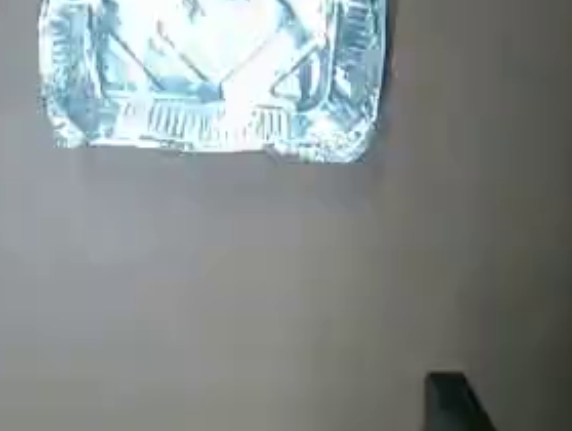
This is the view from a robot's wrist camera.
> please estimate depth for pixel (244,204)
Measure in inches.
Around 23 inches.
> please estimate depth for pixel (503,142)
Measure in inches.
Around 23 inches.
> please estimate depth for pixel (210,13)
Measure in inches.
Around 21 inches.
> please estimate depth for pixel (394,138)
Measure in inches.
Around 23 inches.
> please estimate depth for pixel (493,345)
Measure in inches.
Around 25 inches.
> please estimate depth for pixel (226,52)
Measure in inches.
Around 21 inches.
